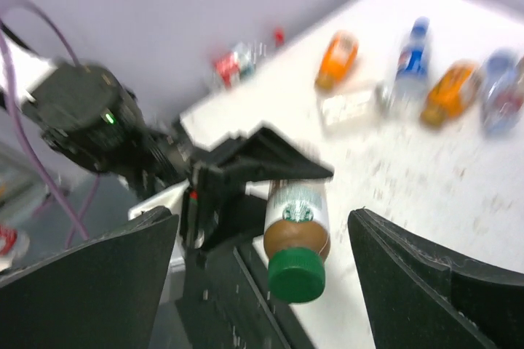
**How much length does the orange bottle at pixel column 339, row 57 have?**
12.9 cm

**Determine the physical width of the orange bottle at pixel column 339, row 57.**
6.2 cm

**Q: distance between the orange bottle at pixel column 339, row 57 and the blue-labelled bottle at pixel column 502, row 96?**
29.9 cm

